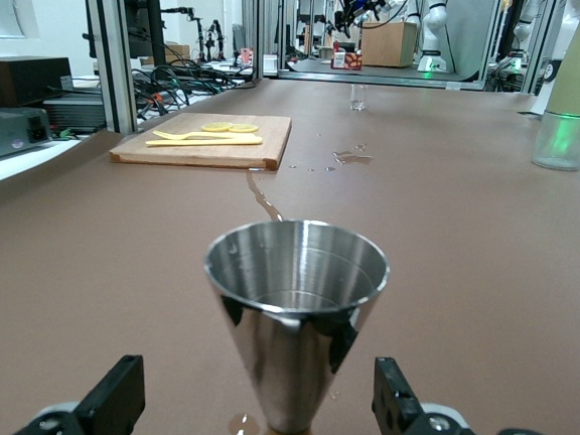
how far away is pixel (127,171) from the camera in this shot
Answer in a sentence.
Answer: In camera coordinates, pixel (127,171) has a depth of 50.9 cm.
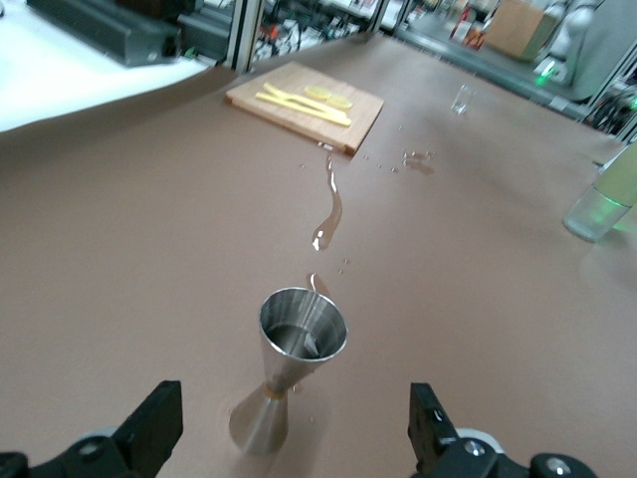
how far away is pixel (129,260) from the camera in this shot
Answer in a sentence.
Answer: In camera coordinates, pixel (129,260) has a depth of 33.7 cm.
